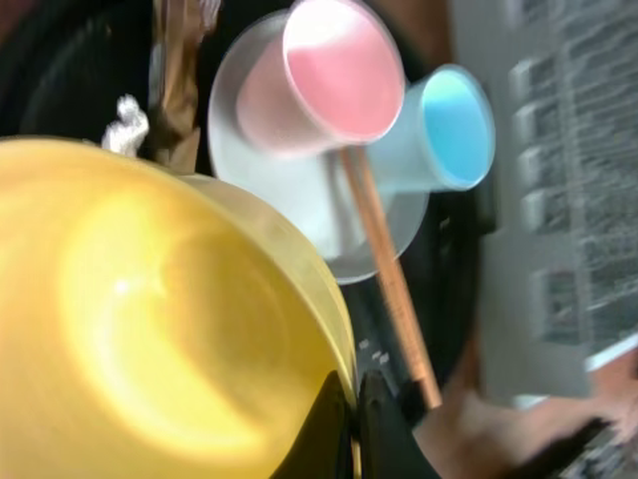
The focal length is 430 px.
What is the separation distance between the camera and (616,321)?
49.0 cm

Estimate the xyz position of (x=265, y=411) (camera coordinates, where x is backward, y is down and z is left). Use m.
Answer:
(-0.134, 0.053, 0.016)

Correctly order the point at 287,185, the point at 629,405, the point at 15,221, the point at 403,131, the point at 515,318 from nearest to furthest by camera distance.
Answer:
the point at 15,221 < the point at 403,131 < the point at 287,185 < the point at 515,318 < the point at 629,405

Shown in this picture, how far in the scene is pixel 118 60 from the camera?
244 millimetres

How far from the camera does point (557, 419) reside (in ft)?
1.58

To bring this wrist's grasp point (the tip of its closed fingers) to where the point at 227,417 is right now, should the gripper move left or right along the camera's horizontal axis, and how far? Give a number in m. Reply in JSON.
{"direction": "left", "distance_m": 0.036}

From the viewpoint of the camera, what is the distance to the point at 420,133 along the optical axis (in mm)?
255

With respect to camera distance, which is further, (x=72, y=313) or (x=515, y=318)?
(x=515, y=318)

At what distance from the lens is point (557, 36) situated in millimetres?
351

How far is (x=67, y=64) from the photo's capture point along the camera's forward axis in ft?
0.75

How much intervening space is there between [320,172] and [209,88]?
0.09 m

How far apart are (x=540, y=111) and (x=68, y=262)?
38.4cm

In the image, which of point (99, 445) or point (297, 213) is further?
point (297, 213)

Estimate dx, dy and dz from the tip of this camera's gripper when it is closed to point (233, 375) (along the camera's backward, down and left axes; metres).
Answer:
(-0.042, 0.008, 0.034)

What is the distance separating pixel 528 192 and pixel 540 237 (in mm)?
43

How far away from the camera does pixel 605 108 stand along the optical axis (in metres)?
0.46

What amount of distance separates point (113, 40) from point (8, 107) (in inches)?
2.58

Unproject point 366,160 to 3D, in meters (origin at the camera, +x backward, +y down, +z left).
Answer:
(-0.303, -0.056, -0.034)

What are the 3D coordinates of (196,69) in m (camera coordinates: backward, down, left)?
(-0.243, -0.093, 0.067)

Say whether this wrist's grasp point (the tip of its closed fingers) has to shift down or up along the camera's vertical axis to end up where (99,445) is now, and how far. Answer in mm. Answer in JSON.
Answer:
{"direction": "down", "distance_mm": 27}

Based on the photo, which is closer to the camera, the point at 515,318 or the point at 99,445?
the point at 99,445

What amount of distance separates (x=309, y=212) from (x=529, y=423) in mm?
353

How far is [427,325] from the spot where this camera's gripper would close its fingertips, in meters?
0.28

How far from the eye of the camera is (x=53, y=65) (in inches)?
8.90

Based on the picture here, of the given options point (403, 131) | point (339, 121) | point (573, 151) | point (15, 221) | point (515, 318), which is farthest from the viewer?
point (515, 318)

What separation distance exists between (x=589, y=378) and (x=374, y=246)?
8.44 inches

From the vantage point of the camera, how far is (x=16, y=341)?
129 mm
